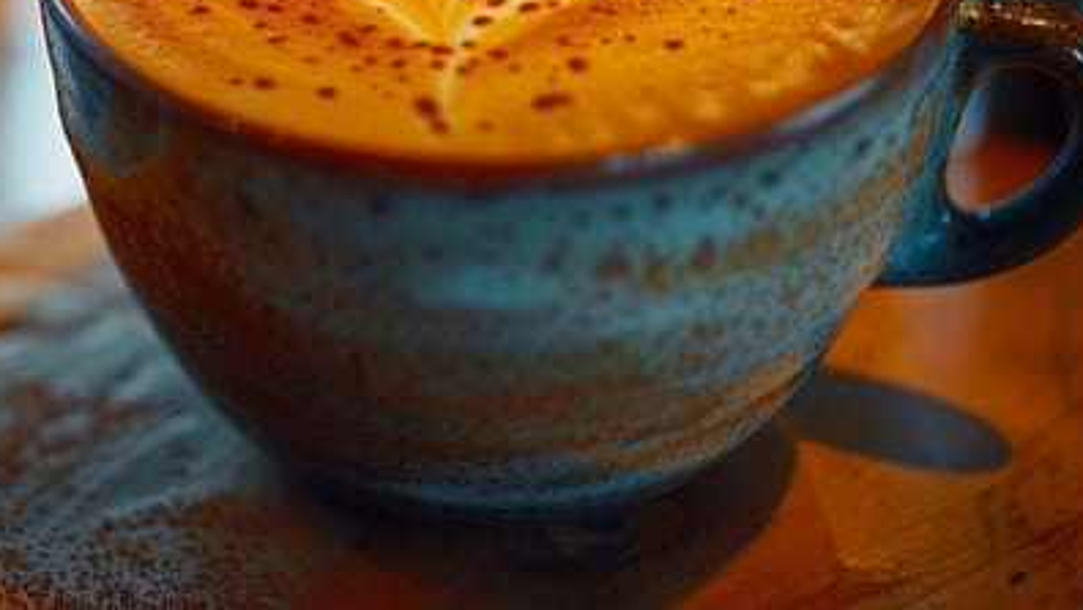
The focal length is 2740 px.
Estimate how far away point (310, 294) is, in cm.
31.4
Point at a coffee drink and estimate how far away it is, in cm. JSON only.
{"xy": [526, 116], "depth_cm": 30.7}
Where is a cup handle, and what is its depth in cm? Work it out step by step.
Position in the image: (1062, 179)
Endpoints: (950, 283), (1070, 6)
Size in the image = sqrt((1070 - 950)**2 + (283 - 6)**2) = 302 px
Physical size ~ 3.8 cm
Distance from the camera = focal length * physical size / size in the image = 2740 * 3.8 / 302 = 34.5 cm
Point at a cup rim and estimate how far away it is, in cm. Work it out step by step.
Position in the image: (520, 168)
Endpoints: (45, 12), (955, 4)
Size in the image = sqrt((955 - 45)**2 + (12 - 4)**2) = 910 px
Physical size ~ 10.1 cm
Distance from the camera = focal length * physical size / size in the image = 2740 * 10.1 / 910 = 30.4 cm
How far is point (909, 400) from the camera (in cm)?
37.6
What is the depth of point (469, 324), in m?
0.310
